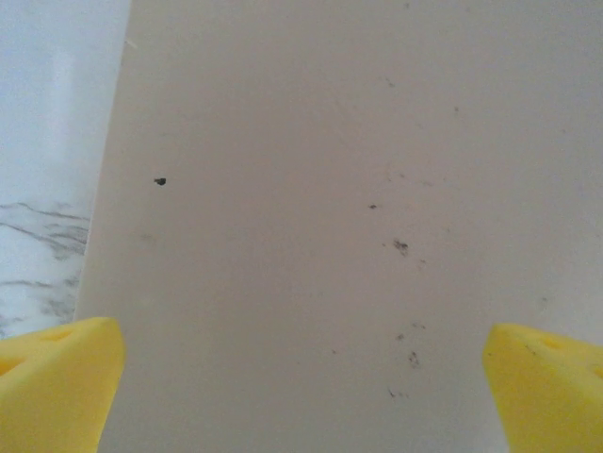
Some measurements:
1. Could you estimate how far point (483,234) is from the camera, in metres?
Roughly 0.135 metres.
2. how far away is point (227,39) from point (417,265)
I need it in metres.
Roughly 0.120 metres.
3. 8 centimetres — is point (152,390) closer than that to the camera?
No.
